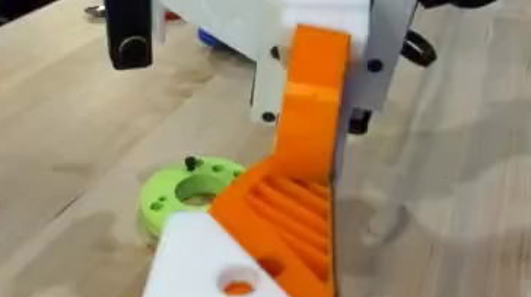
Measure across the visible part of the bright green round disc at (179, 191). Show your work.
Real span ~ 8.4 cm
Edges: (141, 215), (230, 160)
Span in the image = sqrt((230 - 141)**2 + (215 - 160)**2) = 105 px
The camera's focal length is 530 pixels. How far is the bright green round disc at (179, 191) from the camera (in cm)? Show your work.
Distance from the camera = focal length * real span / span in the image = 530 * 8.4 / 105 = 42.4 cm
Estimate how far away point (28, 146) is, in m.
0.477
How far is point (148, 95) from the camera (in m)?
0.557
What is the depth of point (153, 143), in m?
0.486
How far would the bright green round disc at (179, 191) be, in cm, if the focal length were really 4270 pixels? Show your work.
Distance from the camera = focal length * real span / span in the image = 4270 * 8.4 / 105 = 341.6 cm
